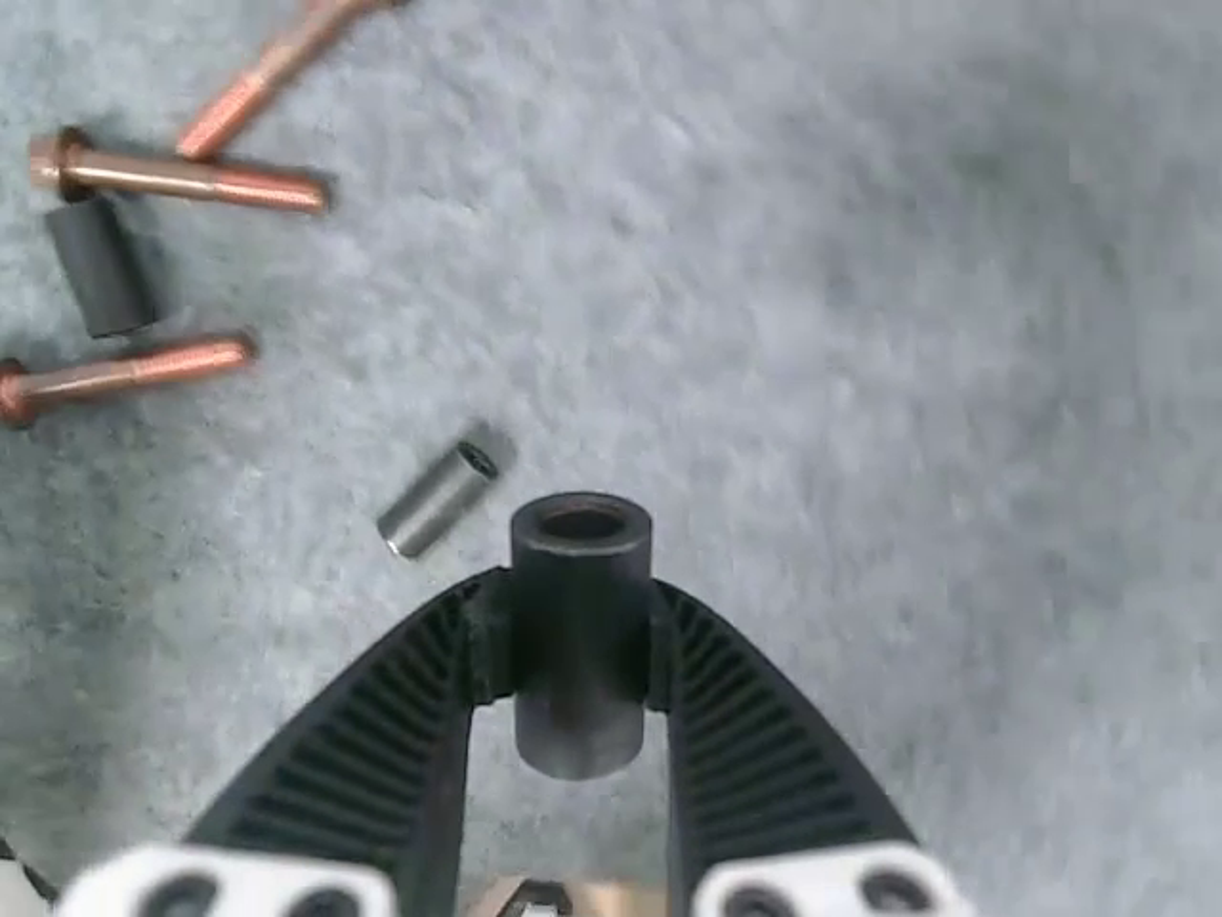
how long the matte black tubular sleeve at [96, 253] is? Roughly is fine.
3 cm
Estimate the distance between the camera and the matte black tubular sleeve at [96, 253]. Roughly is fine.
23 cm
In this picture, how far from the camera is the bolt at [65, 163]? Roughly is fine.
22 cm
